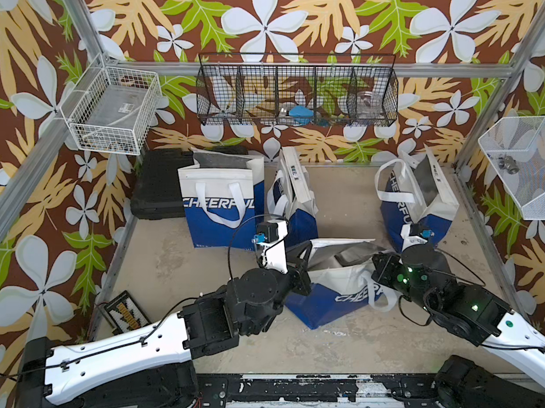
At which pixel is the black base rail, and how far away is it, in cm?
(214, 393), 75.7 cm
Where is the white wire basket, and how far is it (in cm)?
(112, 116), 85.8 cm
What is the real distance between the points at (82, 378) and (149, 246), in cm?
63.6
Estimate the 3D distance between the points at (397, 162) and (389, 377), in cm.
55.5
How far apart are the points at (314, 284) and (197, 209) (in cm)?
37.5
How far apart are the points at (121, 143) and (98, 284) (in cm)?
44.0
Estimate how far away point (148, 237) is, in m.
1.04
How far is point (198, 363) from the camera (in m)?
0.81
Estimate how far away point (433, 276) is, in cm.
53.0
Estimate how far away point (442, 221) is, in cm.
85.2
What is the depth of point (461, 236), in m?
1.04
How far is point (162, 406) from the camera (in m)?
0.64
